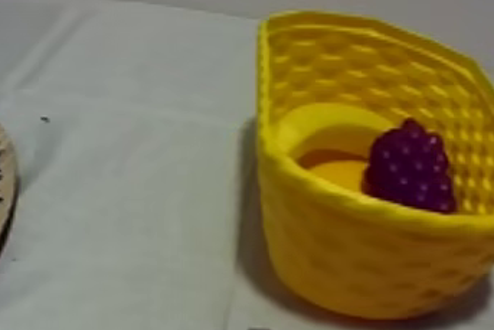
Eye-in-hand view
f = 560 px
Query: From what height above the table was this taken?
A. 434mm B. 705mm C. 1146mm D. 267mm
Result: D
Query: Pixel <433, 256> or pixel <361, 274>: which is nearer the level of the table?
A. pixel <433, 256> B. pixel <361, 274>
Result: B
